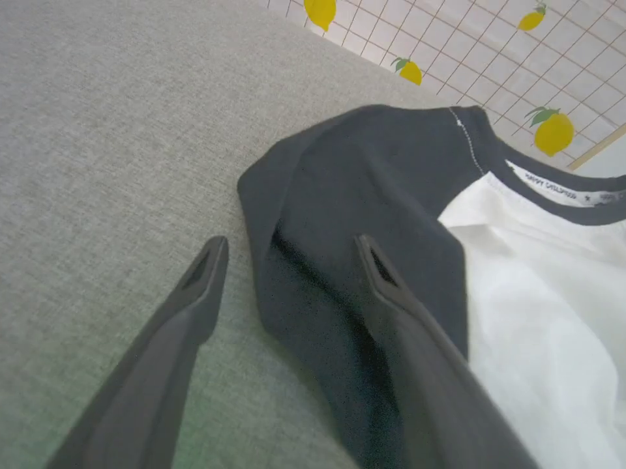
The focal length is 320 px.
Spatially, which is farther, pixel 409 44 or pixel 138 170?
pixel 409 44

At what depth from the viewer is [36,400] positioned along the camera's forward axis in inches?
3.05

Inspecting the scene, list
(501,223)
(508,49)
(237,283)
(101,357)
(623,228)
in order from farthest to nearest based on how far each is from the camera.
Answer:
(508,49), (623,228), (501,223), (237,283), (101,357)

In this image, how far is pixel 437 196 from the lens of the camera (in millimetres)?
184

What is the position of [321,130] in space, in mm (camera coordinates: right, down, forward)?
(4, -53, 162)

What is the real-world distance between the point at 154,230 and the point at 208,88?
0.311ft

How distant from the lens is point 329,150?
6.46 inches

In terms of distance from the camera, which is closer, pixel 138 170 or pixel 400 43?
pixel 138 170

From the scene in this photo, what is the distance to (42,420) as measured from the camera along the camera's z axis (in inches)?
2.99

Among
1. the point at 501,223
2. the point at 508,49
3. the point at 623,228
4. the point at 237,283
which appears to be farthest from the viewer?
the point at 508,49

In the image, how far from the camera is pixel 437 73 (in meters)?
0.714

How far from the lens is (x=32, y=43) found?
0.460 feet

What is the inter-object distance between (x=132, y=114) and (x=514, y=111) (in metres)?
0.815

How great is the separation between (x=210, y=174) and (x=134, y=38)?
0.112 m

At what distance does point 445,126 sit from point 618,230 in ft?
0.435

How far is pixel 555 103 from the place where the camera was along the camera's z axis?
688mm

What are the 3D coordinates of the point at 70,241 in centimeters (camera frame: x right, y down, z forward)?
(-8.2, 0.3, 9.9)

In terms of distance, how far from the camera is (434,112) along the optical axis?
0.666 ft

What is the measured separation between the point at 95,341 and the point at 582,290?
213mm

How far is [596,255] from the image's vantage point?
0.646 feet

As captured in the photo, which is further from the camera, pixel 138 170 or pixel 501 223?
pixel 501 223

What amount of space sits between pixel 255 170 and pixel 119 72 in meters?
0.091

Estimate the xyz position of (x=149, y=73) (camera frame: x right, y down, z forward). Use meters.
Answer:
(-0.086, -0.085, 0.156)
